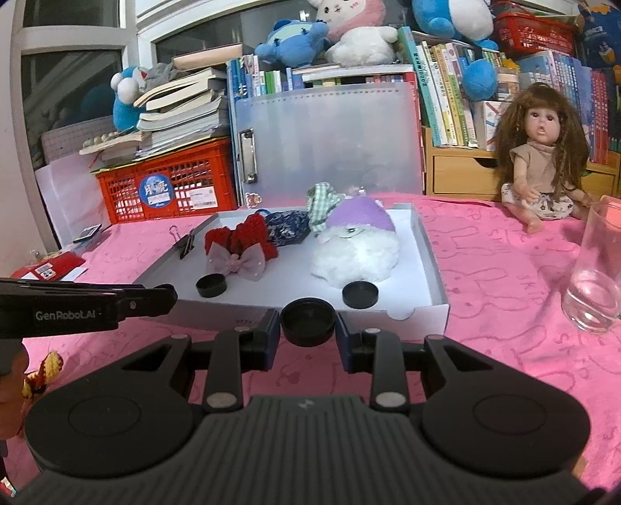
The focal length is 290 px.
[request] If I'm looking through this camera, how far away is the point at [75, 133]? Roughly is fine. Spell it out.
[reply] Fifty-one centimetres.
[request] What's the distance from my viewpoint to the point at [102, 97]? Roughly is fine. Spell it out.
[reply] Fifty-eight centimetres.
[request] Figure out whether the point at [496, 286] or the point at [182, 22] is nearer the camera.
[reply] The point at [496, 286].
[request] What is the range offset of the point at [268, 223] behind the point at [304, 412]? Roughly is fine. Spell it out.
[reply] Thirty-three centimetres.
